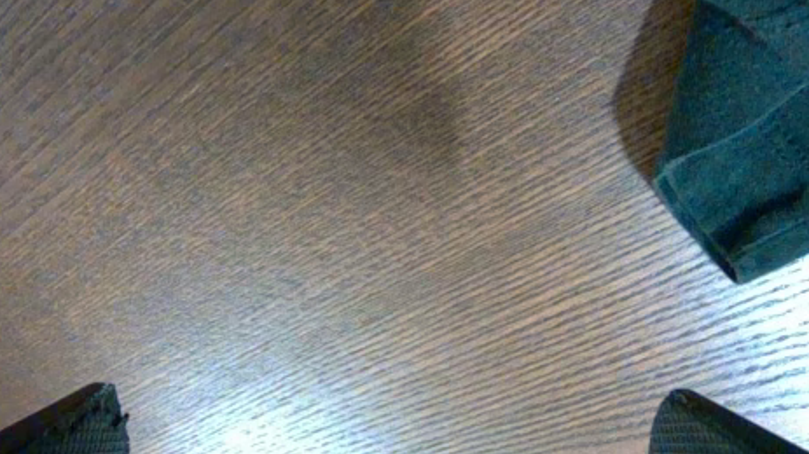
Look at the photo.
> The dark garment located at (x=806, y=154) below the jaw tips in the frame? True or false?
False.
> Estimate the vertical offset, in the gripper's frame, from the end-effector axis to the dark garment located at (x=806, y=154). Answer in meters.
0.031 meters up.
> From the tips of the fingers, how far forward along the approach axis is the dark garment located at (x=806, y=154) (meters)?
0.046 meters.
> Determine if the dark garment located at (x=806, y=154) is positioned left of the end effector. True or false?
False.
